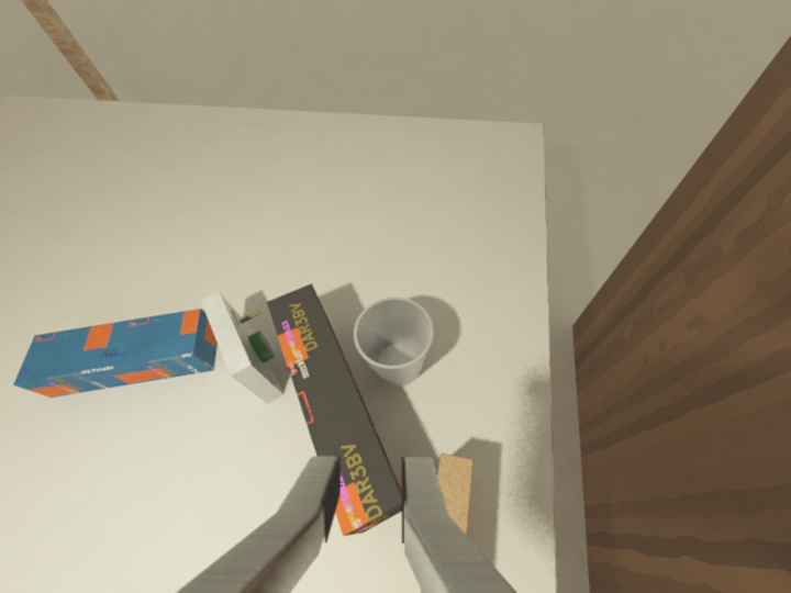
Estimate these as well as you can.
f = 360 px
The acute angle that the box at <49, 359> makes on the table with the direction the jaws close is 9 deg.
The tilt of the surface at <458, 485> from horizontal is 0 deg.
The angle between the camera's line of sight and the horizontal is 58 deg.
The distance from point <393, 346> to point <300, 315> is 0.131 meters.
